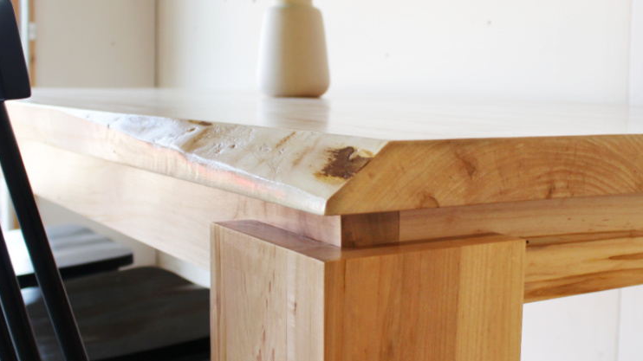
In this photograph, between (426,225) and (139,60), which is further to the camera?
(139,60)

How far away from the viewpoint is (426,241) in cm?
39

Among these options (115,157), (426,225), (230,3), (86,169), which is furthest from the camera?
(230,3)

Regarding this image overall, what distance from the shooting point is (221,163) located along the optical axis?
0.42 metres

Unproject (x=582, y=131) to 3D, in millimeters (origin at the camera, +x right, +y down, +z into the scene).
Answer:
(161, -30, 445)

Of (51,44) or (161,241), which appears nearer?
(161,241)

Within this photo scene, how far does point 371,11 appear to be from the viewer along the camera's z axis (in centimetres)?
182

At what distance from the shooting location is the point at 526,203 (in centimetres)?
44

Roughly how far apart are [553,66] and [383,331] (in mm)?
1093

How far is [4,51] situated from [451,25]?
3.97 feet

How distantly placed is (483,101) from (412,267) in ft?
2.81

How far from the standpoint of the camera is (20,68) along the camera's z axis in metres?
0.50

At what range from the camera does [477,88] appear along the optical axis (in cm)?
151

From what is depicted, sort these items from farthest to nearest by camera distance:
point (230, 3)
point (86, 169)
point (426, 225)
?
1. point (230, 3)
2. point (86, 169)
3. point (426, 225)

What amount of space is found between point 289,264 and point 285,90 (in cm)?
101

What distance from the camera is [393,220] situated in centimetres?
38

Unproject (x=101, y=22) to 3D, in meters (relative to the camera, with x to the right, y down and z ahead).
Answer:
(-0.83, -0.60, 2.84)

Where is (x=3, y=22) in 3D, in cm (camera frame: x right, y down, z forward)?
(-20, -10, 48)

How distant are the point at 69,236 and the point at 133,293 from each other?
56 cm

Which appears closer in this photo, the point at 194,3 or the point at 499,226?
the point at 499,226

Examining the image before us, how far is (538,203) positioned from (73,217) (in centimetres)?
266

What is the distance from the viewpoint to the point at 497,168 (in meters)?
0.37

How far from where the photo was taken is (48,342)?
996mm
